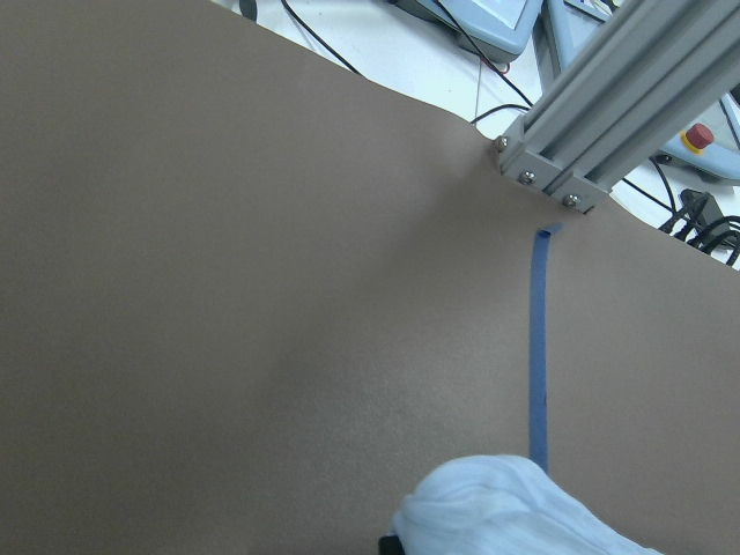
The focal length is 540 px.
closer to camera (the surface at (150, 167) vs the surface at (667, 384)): the surface at (150, 167)
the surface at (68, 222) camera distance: 8.1 in
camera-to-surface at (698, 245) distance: 19.4 in
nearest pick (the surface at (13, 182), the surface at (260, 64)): the surface at (13, 182)
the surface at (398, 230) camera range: 10.7 in
